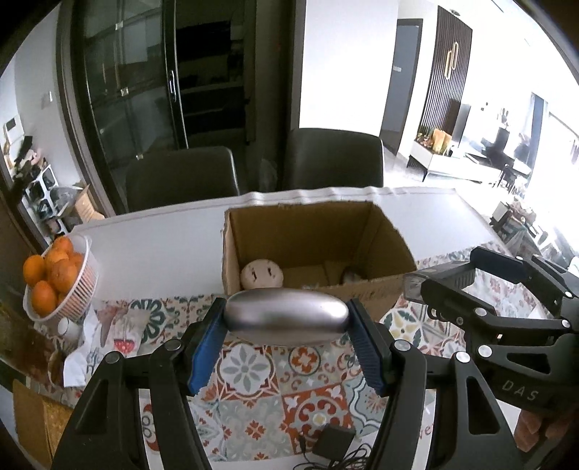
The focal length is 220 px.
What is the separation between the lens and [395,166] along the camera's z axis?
2471 millimetres

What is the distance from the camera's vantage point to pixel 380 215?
0.325 metres

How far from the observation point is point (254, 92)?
122.6 cm

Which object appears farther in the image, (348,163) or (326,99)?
(326,99)

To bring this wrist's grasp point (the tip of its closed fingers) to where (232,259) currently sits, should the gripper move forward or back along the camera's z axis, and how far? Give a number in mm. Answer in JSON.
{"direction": "forward", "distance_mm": 163}

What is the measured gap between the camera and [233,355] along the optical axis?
311 millimetres

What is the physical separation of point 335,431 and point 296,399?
7.8 cm

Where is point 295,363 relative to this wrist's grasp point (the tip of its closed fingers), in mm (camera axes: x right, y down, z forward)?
(13, 146, 178)

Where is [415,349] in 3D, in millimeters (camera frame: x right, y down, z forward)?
(50, 40, 69)

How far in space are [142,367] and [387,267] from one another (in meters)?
0.334

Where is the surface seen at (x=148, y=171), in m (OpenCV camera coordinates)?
(-0.419, -0.226, 0.550)

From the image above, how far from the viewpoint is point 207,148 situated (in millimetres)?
567

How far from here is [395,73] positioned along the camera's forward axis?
2.459 metres

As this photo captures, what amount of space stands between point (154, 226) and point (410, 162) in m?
2.940

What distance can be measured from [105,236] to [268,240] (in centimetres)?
49.6

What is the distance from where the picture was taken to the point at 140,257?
432 mm

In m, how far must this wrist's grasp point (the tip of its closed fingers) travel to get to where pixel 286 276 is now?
0.281

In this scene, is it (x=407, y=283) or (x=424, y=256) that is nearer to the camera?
(x=407, y=283)

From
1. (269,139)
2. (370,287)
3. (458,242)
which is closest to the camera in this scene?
(370,287)

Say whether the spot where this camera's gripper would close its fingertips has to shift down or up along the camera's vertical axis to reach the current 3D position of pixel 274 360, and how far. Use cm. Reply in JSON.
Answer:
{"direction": "down", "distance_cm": 14.2}

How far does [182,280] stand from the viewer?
40.2 cm

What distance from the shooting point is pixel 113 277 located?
15.33 inches

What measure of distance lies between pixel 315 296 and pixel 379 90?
5.172 ft

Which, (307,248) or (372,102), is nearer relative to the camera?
(307,248)

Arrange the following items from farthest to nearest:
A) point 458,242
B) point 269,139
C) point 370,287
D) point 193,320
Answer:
point 269,139
point 458,242
point 193,320
point 370,287

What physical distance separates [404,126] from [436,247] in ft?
8.939

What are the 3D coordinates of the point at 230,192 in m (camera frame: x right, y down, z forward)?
(-0.163, -0.153, 0.612)
